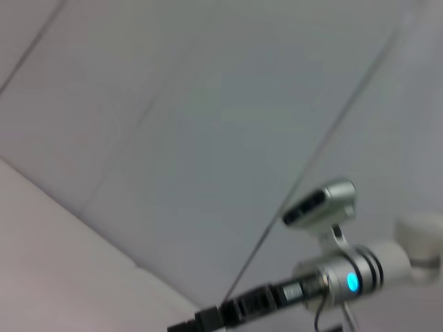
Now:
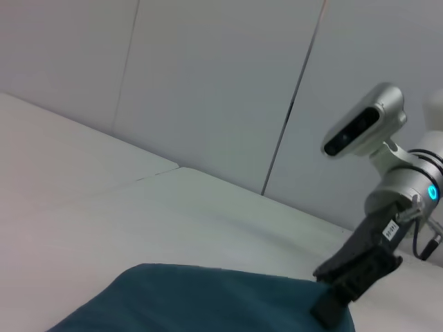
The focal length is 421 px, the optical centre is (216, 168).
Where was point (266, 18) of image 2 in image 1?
[260, 147]
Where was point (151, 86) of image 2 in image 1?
[133, 179]
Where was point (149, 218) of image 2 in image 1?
[83, 309]
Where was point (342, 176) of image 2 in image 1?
[300, 322]
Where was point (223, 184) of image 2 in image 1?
[174, 297]
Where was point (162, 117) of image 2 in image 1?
[133, 212]
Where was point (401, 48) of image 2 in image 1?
[379, 208]
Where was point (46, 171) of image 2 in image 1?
out of view
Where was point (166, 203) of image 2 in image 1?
[107, 298]
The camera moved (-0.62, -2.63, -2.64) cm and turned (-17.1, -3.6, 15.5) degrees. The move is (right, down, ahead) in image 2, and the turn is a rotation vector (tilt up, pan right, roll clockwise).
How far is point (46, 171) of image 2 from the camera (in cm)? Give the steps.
Same point in image 1: out of view, so can't triangulate
Depth ≈ 66.5 cm
